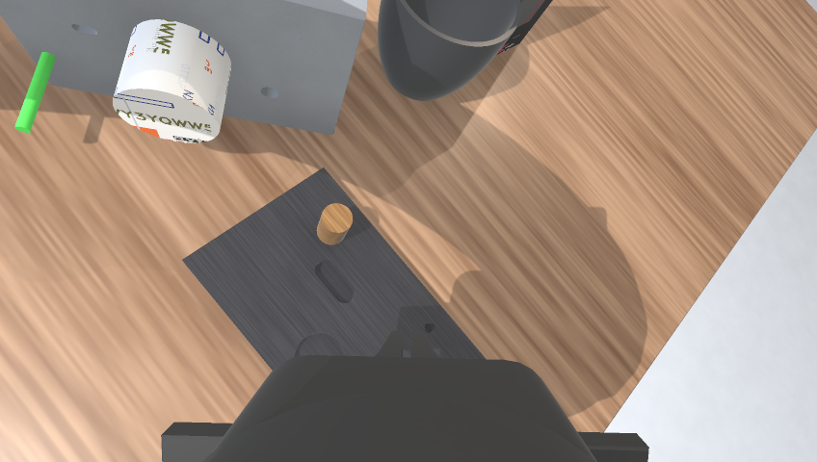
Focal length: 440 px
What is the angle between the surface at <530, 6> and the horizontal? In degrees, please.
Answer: 90
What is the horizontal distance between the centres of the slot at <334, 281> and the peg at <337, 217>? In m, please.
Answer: 0.029
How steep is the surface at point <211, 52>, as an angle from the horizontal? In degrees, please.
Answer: 45
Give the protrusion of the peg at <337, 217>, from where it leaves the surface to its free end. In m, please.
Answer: 0.023
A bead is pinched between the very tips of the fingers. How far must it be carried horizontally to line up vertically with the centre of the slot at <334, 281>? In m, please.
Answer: 0.044
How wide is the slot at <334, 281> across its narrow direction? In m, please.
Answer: 0.012
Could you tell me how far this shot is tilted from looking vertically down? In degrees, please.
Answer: 25
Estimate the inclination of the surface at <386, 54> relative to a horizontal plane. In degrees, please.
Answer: 77
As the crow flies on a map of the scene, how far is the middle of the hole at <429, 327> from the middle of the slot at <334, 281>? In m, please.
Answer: 0.060
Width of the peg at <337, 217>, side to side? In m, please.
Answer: 0.016
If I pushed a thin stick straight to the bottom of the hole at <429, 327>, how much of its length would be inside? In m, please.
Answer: 0.005
